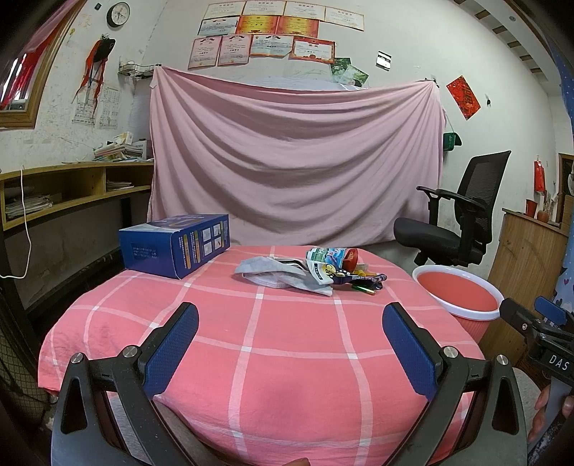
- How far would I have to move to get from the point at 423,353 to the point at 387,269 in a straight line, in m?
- 0.430 m
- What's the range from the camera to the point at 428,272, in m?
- 0.519 m
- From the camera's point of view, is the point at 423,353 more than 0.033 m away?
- yes
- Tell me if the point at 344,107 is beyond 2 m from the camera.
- no
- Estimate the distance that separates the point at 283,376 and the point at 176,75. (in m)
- 1.498 m
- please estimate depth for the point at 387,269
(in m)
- 0.457 m
